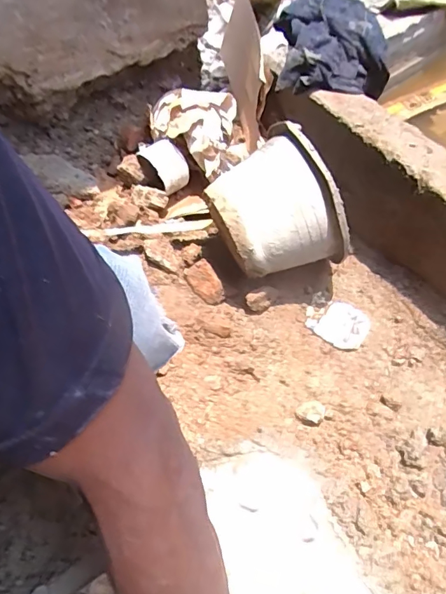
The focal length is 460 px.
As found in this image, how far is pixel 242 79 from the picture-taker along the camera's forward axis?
90.3cm

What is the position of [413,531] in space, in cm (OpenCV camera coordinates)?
(23.7, 29.1, 55.5)

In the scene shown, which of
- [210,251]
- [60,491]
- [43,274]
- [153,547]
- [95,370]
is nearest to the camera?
[43,274]

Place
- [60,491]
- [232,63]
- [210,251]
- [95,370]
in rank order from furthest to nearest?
[232,63] → [210,251] → [60,491] → [95,370]

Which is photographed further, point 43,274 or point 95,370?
point 95,370

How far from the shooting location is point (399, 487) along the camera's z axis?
58.6 cm

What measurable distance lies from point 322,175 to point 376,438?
14.61 inches

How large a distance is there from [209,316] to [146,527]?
1.579 feet

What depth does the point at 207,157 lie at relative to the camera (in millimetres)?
771

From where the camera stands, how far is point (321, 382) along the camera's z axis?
2.284 ft

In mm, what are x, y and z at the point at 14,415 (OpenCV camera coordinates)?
(-85, 48, 191)

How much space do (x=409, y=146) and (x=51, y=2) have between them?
22.59 inches

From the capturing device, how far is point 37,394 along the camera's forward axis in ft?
0.62

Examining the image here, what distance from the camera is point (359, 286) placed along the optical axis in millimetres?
760

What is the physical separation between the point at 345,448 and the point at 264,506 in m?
0.16

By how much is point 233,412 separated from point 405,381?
0.887 feet

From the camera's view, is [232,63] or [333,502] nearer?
[333,502]

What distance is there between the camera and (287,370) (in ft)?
2.28

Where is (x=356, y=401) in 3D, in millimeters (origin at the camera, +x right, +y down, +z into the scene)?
(197, 154, 666)

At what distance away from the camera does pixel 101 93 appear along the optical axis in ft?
2.87

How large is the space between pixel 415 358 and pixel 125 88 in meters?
0.69

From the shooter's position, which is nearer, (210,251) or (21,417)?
(21,417)

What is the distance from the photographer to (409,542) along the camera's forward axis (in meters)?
0.55
